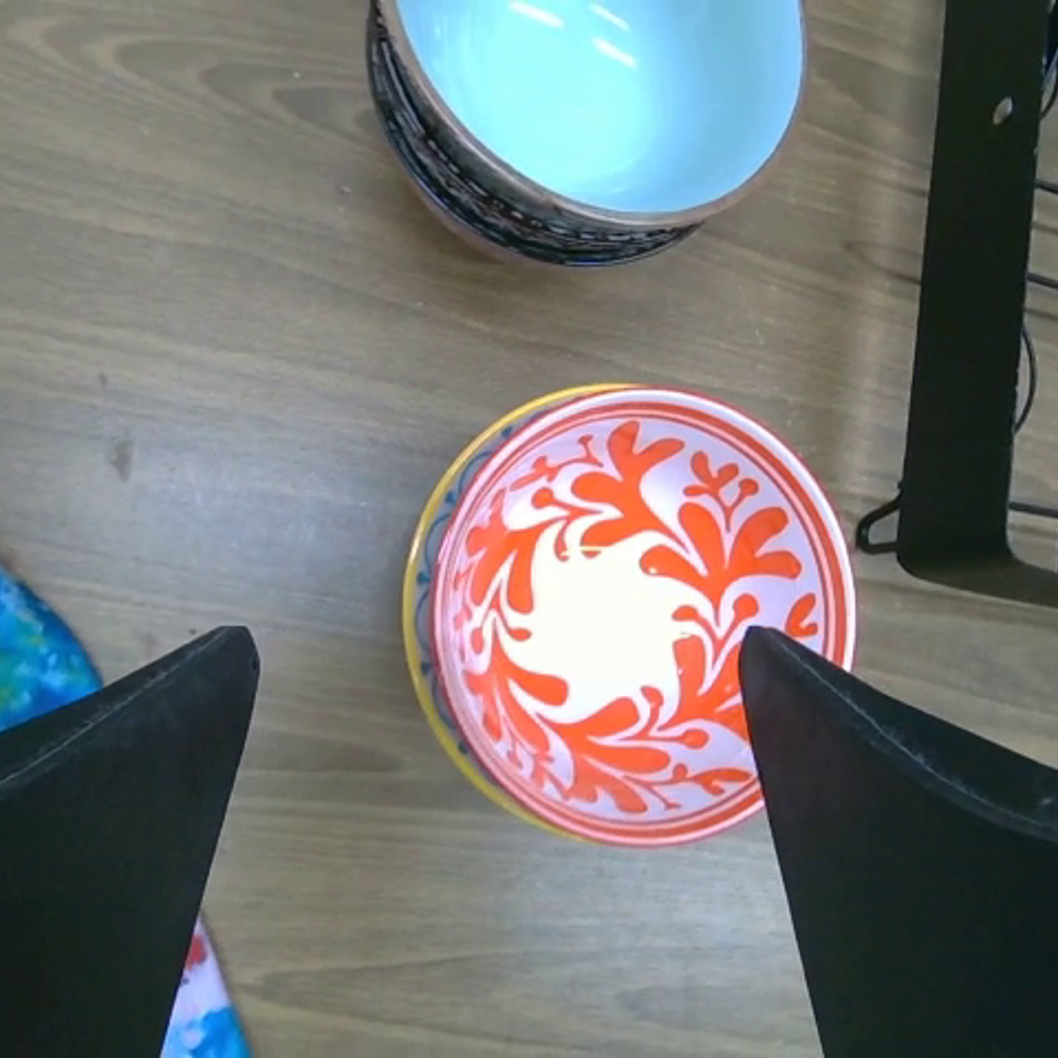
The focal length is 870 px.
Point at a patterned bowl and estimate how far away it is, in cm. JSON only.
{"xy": [642, 523], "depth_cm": 25.8}
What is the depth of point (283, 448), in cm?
27.8
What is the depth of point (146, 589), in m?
0.265
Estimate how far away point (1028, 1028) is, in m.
0.067
